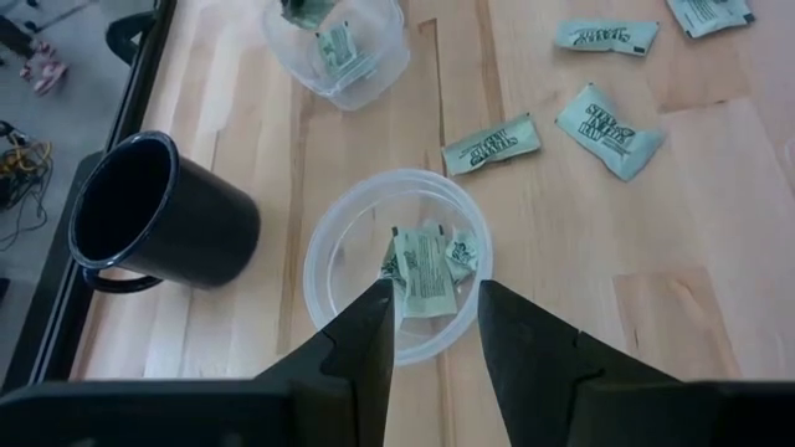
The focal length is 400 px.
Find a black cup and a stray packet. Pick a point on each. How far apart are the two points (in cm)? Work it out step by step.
Black cup: pixel (164, 224), depth ≈ 25.1 cm
Stray packet: pixel (625, 147), depth ≈ 23.0 cm
Gap across the image ≈ 28.1 cm
Depth gap = 25.1 − 23.0 = 2.1 cm
Distance = √(gap across the image² + depth gap²) = √(28.1² + 2.1²) = 28.2 cm
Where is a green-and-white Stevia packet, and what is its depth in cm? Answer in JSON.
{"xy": [584, 35], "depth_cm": 27.2}
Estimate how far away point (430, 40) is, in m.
0.328
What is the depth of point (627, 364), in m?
0.062
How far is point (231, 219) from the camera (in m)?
0.302
